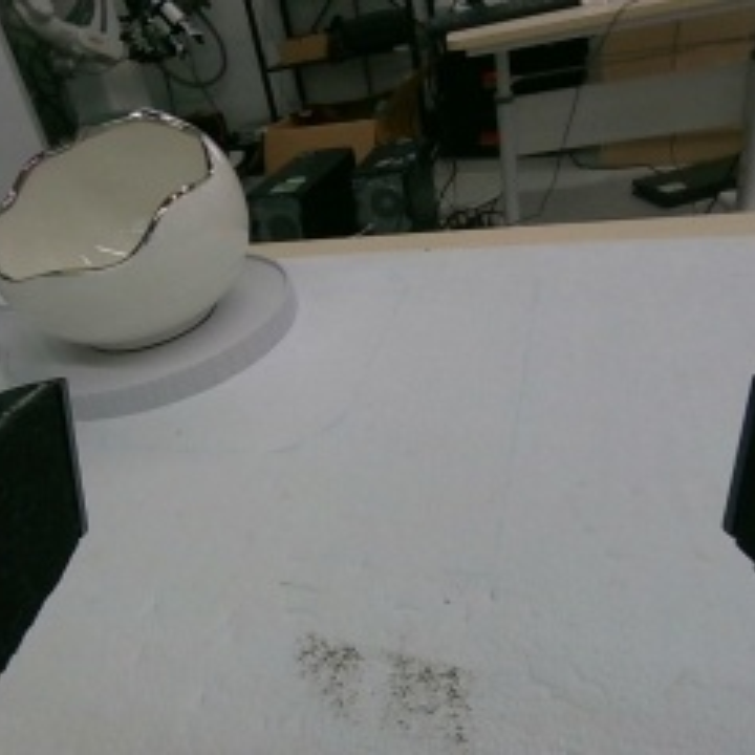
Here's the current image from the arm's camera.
<question>Determine whether the egg-shaped white bowl is narrower than 30 cm.
a: No
b: Yes</question>
<answer>b: Yes</answer>
